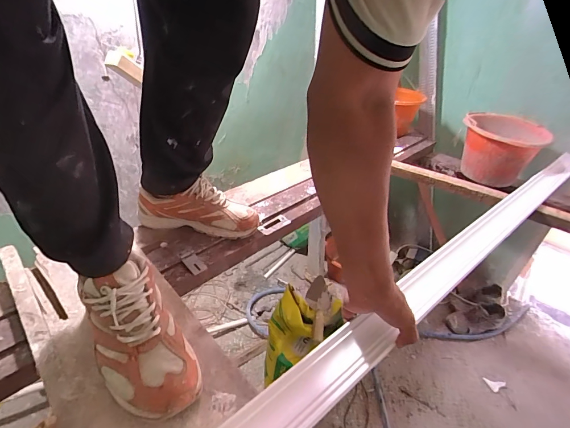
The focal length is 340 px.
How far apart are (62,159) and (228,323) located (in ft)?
4.072

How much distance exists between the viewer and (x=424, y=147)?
4.679 feet

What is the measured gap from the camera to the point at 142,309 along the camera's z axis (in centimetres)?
44.0

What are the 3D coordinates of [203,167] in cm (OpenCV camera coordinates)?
(-17.0, -9.8, 70.2)

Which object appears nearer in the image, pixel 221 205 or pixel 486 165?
pixel 221 205

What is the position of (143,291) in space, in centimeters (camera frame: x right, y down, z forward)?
(-19.0, 10.4, 45.2)

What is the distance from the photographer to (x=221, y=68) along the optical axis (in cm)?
52.2

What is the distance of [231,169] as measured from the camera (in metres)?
1.465

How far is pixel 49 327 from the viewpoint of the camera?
0.513m

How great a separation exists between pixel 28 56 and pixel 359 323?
0.510 m

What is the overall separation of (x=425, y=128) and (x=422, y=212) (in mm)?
528

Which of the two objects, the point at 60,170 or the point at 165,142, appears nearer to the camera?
the point at 60,170

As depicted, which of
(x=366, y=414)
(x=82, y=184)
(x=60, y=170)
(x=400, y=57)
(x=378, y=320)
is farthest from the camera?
(x=366, y=414)

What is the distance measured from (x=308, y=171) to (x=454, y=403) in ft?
3.470

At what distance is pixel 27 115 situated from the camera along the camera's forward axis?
0.298 m

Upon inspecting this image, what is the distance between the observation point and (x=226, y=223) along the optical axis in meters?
0.748

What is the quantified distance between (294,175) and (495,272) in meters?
1.258

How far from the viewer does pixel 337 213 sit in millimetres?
404

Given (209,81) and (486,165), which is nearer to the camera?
(209,81)

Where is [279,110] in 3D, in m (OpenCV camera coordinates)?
(-0.028, -0.476, 1.551)

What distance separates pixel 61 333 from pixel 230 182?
3.382 ft

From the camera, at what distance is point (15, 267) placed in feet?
1.983

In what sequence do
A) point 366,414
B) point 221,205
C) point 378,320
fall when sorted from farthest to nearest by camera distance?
point 366,414 → point 221,205 → point 378,320
